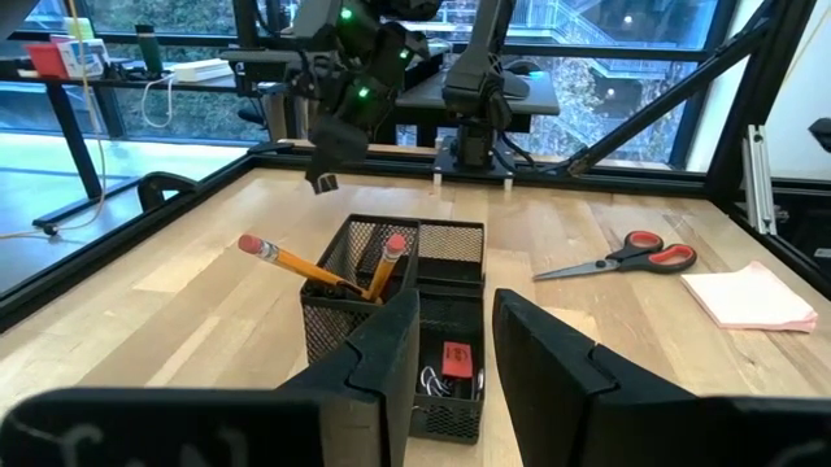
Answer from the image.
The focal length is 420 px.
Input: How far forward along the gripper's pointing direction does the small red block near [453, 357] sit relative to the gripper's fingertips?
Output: around 168 millimetres
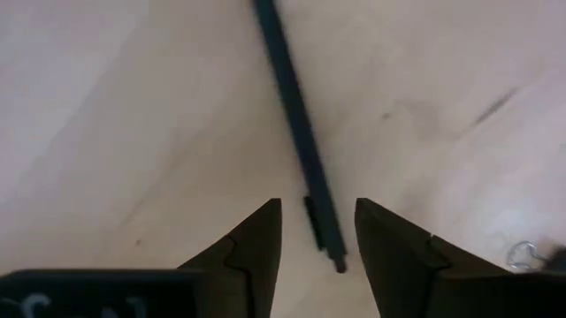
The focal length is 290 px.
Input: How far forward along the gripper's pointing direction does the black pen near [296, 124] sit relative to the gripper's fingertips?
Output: around 40 millimetres
